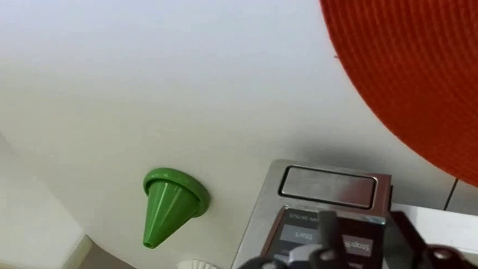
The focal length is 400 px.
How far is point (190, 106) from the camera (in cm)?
31.9
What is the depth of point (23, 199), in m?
0.59
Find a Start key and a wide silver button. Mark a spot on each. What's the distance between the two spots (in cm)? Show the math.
Start key: pixel (298, 234), depth: about 25.8 cm
Wide silver button: pixel (327, 186), depth: about 28.1 cm
Gap across the image: about 3.7 cm
Depth gap = 28.1 - 25.8 = 2.3 cm
Straight-line distance = sqrt(gap across the image^2 + depth gap^2) = sqrt(3.7^2 + 2.3^2) = 4.4 cm
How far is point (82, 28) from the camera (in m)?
0.29
